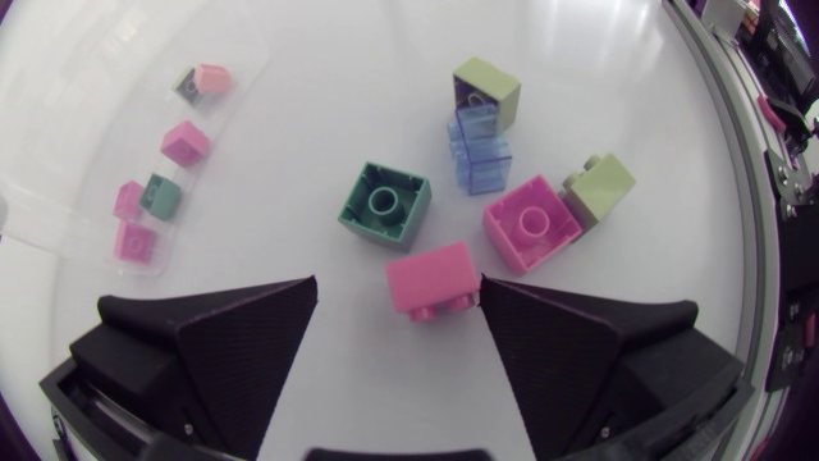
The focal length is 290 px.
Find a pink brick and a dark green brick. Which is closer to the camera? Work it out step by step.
Pink brick: at (433, 278), depth ≈ 10.1 cm
Dark green brick: at (385, 204), depth ≈ 13.6 cm
Depths: 10.1 < 13.6
Closer to the camera: pink brick
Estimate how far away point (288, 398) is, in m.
0.120
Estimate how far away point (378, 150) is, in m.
0.164
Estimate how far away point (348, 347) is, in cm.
12.6
